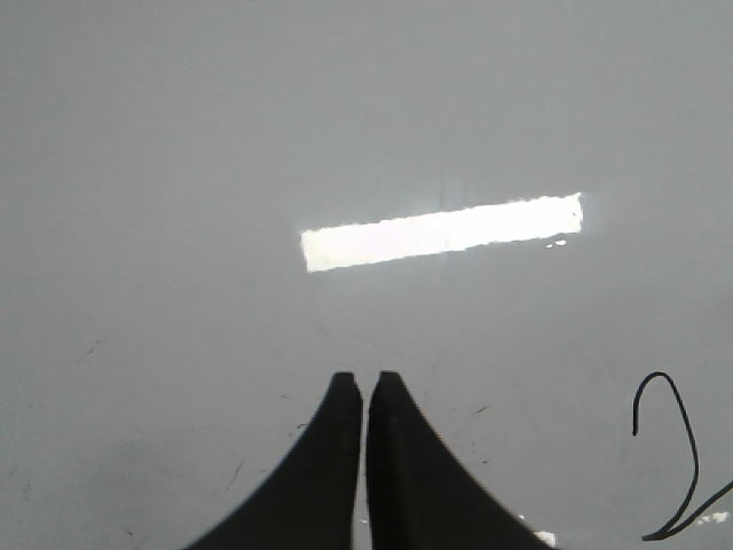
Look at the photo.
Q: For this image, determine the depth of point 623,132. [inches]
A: It's roughly 16.5 inches from the lens.
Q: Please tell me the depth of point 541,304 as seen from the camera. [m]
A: 0.348 meters.
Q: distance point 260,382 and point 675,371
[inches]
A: I get 9.5 inches.
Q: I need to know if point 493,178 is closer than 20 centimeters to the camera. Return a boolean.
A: False
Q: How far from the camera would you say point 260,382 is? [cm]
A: Maybe 30.9 centimeters.
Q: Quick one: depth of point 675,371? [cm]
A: Depth: 33.5 centimeters.
